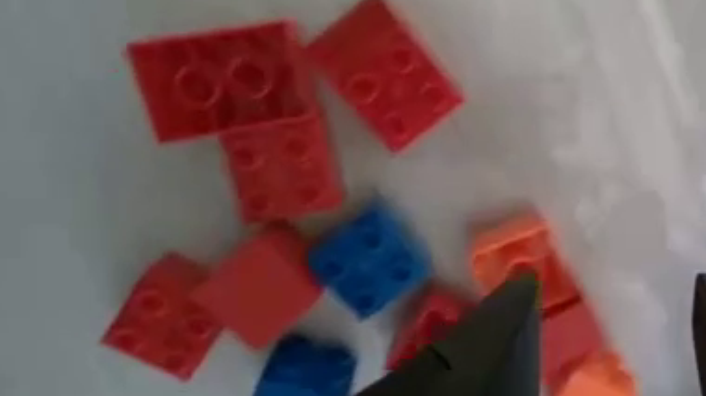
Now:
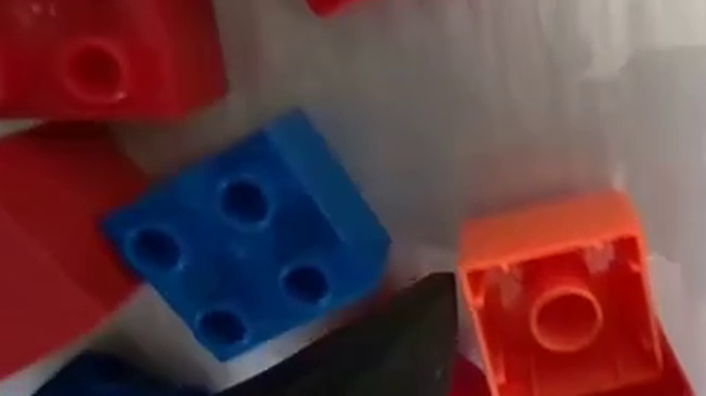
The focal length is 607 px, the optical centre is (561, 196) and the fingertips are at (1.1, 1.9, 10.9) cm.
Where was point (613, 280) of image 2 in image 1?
[541, 253]
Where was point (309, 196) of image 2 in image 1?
[397, 235]
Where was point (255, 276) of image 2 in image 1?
[377, 275]
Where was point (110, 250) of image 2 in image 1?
[312, 272]
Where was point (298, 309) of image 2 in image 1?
[396, 288]
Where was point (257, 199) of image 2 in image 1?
[375, 239]
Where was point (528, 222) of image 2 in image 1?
[497, 229]
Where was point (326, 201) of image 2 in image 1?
[404, 237]
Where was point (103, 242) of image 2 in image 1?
[308, 270]
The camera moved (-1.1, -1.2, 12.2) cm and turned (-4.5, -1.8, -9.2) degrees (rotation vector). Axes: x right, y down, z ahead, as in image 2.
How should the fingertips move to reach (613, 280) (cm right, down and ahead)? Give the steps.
Same point in image 1: (541, 253)
Lens distortion: small
Corrected for the turn = (541, 253) rotated by (4.5, 1.8, 9.2) degrees = (555, 203)
Parallax in y = 203 - 280 = -77 px
Pixels from centre = 203 - 196 = 7 px
Depth = (focal length * move down - pixels from centre * move ahead) / parallax = (607 * (-1.2) - 7 * 12.2) / (-77) = (-728.4 - 85.4) / (-77) = -813.8 / (-77) = 10.6 cm
Right of the camera = (x - centre x) * depth / focal length = (613 - 561) * 10.6 / 607 = 0.9 cm
Down from the camera = (y - centre y) * depth / focal length = (280 - 196) * 10.6 / 607 = 1.5 cm
From the fingertips = (right, down, depth) - fingertips = (0.9, 1.5, 10.6) - (1.1, 1.9, 10.9) = (-0.2, -0.4, -0.3) cm
Between the fingers? yes
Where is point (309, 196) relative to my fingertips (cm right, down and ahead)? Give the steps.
Same point in image 1: (397, 235)
Lens distortion: small
Corrected for the turn = (397, 235) rotated by (4.5, 1.8, 9.2) degrees = (417, 162)
Parallax in x = 417 - 309 = 108 px
Pixels from centre = 417 - 561 = -144 px
Depth = (focal length * move right - pixels from centre * move ahead) / parallax = (607 * (-1.1) - (-144) * 12.2) / 108 = (-667.7 - (-1756.8)) / 108 = 1089.1 / 108 = 10.1 cm
Right of the camera = (x - centre x) * depth / focal length = (309 - 561) * 10.1 / 607 = -4.2 cm
Down from the camera = (y - centre y) * depth / focal length = (196 - 196) * 10.1 / 607 = 0.0 cm
From the fingertips = (right, down, depth) - fingertips = (-4.2, 0.0, 10.1) - (1.1, 1.9, 10.9) = (-5.3, -1.9, -0.8) cm
Between the fingers? no
